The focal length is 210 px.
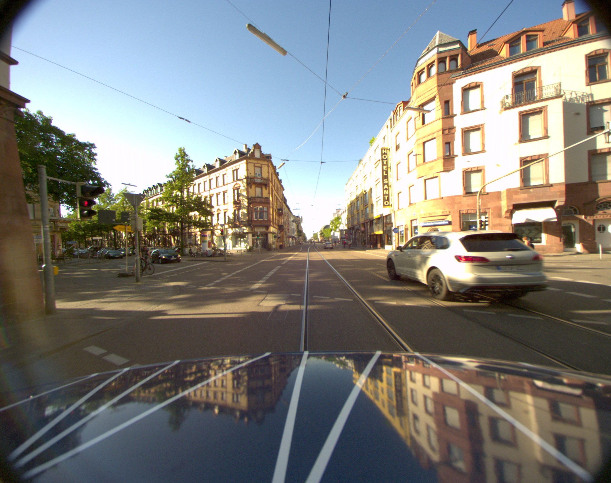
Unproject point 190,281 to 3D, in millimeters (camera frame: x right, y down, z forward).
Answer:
(-5668, 1826, 10420)

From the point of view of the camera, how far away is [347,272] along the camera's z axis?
11.1 m

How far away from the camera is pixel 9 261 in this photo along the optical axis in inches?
173

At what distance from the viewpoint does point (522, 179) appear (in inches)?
645

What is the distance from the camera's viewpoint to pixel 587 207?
15.6 m

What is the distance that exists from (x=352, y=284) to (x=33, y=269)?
28.3ft

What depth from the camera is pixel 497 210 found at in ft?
57.9

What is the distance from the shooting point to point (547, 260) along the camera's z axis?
3.44 metres

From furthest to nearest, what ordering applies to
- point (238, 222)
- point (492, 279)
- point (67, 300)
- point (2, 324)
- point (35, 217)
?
1. point (238, 222)
2. point (67, 300)
3. point (35, 217)
4. point (2, 324)
5. point (492, 279)

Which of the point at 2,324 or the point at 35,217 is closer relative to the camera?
the point at 2,324

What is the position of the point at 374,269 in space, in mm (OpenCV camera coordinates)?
(3825, 1438, 12054)

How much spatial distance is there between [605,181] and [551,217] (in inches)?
174

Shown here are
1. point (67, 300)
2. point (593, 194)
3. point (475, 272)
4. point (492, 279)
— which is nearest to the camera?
point (492, 279)

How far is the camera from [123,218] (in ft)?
31.5

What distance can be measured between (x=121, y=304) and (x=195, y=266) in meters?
11.6

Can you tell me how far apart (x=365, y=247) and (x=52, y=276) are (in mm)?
39970

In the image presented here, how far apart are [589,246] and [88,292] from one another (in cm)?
2996

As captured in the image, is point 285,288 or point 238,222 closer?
point 285,288

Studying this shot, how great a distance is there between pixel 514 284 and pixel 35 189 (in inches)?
383

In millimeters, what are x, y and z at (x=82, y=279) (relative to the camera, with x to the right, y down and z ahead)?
(-12931, 2074, 12375)

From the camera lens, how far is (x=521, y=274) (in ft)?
11.2

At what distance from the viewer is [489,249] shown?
13.0ft

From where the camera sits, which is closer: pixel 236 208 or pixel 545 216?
pixel 545 216
